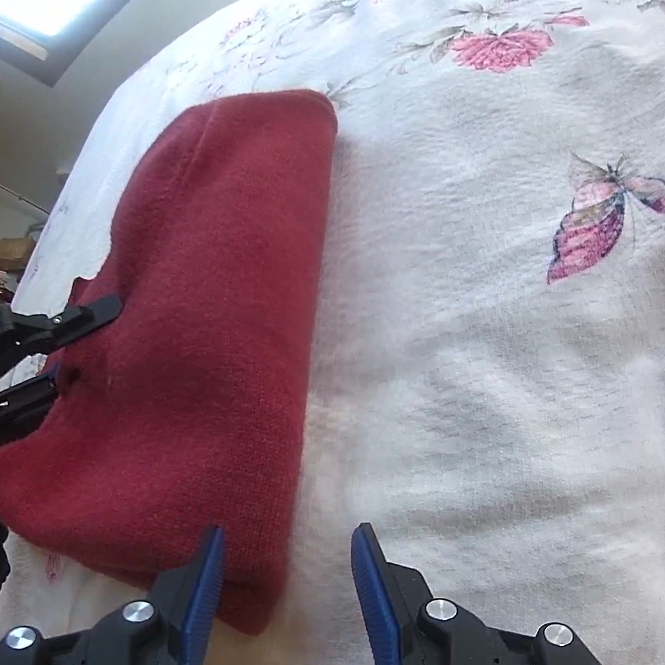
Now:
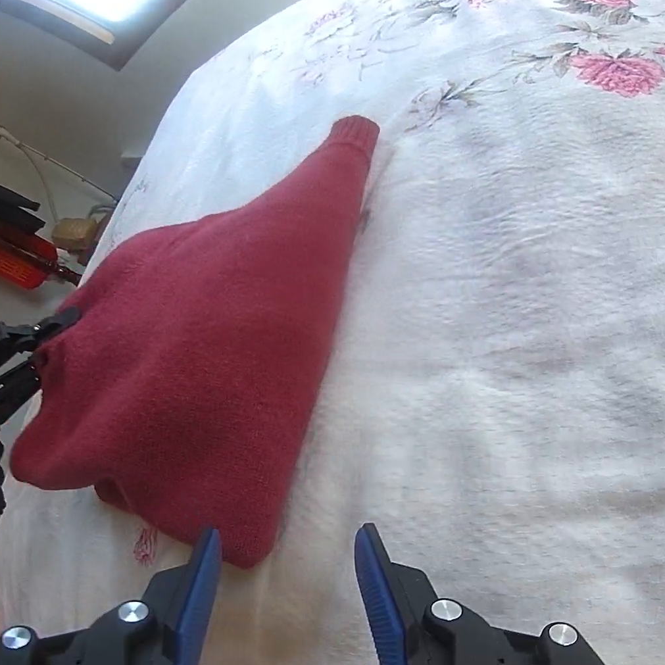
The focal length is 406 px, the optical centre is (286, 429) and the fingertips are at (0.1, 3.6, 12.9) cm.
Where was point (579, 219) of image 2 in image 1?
[419, 213]
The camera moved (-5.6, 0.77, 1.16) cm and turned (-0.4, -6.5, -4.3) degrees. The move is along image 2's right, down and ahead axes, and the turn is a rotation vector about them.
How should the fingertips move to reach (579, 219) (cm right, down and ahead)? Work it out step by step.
Same point in image 1: (419, 213)
Lens distortion: too large to triangulate
Depth ≈ 13.7 cm
Right of the camera ≈ 14.1 cm
Down from the camera ≈ -10.2 cm
From the fingertips = (right, down, depth) - fingertips = (14.1, -10.2, 13.7) - (0.1, 3.6, 12.9) = (14.0, -13.8, 0.8) cm
Would the fingertips close on that exact spot? no
